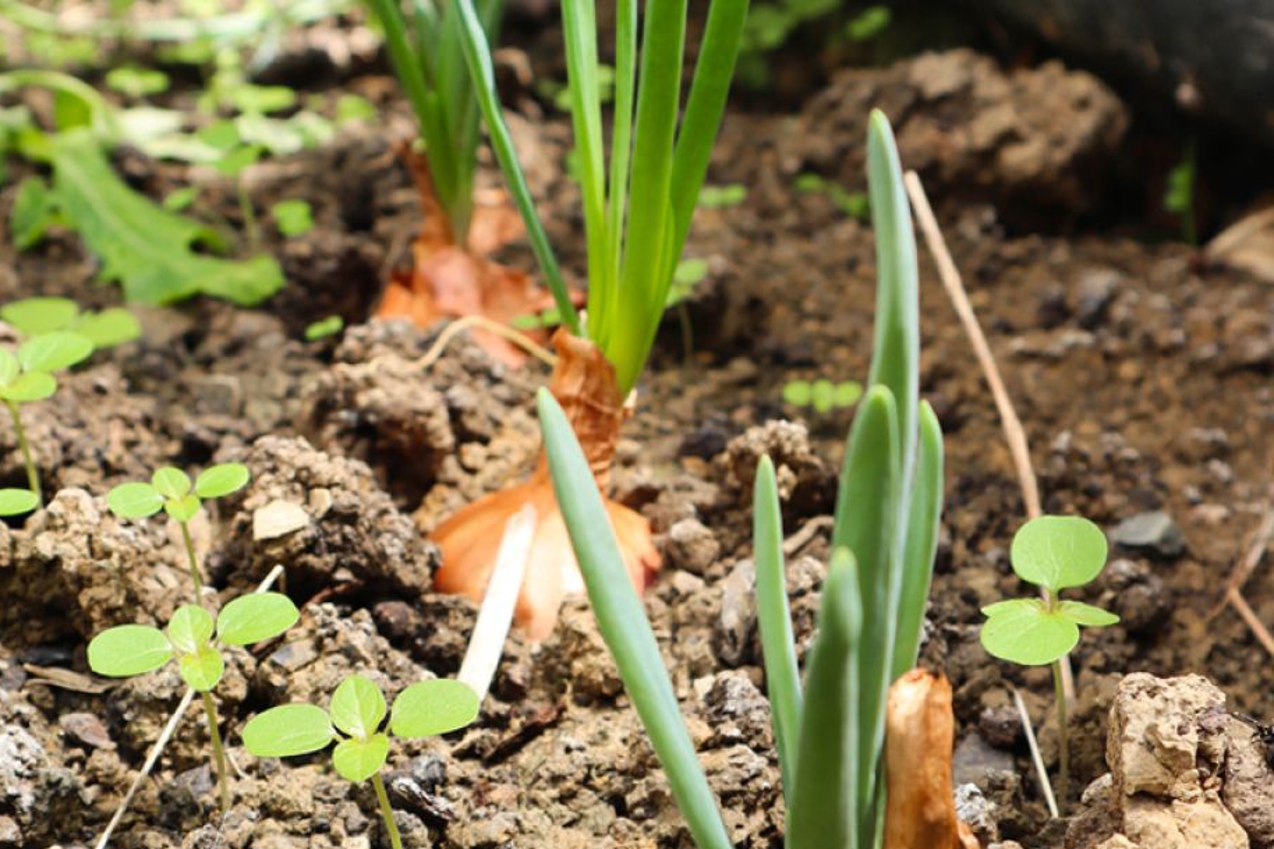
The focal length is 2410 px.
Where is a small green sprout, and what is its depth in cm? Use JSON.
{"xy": [1047, 612], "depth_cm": 34.9}
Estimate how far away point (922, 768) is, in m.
0.28
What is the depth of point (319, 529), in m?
0.40
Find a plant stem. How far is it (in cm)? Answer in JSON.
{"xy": [395, 846], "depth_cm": 33.9}
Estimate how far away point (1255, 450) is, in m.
0.45
